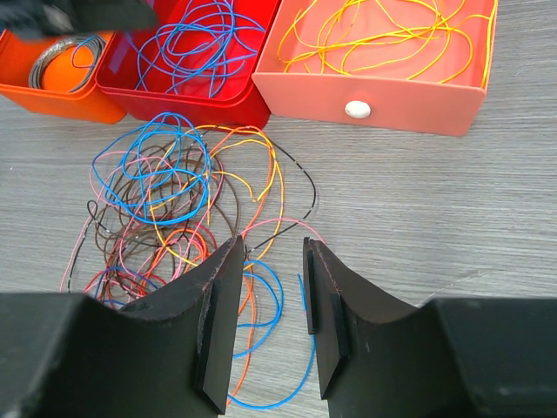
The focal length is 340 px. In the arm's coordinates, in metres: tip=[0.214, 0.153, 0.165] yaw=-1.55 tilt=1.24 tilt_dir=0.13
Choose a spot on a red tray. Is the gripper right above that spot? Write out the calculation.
Red tray: at (238, 104)
Going straight down, the gripper lands at: (330, 289)
Gap right in the picture ≈ -0.065 m
Gap up in the picture ≈ 0.158 m
Picture right, in the arm's axes = (cos(yaw), sin(yaw)) = (cos(-1.55), sin(-1.55)) = (0.021, -1.000)
Picture up, in the arm's axes = (-sin(yaw), cos(yaw)) = (1.000, 0.021)
Move = gap right × picture right + gap up × picture up = -0.065 × (0.021, -1.000) + 0.158 × (1.000, 0.021) = (0.157, 0.068) m
New position = tip + move = (0.214, 0.153) + (0.157, 0.068) = (0.371, 0.221) m
Length of the move = √(0.157² + 0.068²) = 0.171 m
Lined up (within 0.02 m)? 0.171 ≥ 0.02, so no
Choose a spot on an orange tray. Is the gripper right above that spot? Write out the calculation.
Orange tray: at (88, 104)
Going straight down, the gripper lands at: (330, 289)
Gap right in the picture ≈ -0.252 m
Gap up in the picture ≈ 0.203 m
Picture right, in the arm's axes = (cos(yaw), sin(yaw)) = (cos(-1.55), sin(-1.55)) = (0.021, -1.000)
Picture up, in the arm's axes = (-sin(yaw), cos(yaw)) = (1.000, 0.021)
Move = gap right × picture right + gap up × picture up = -0.252 × (0.021, -1.000) + 0.203 × (1.000, 0.021) = (0.198, 0.256) m
New position = tip + move = (0.214, 0.153) + (0.198, 0.256) = (0.412, 0.409) m
Length of the move = √(0.198² + 0.256²) = 0.324 m
Lined up (within 0.02 m)? 0.324 ≥ 0.02, so no
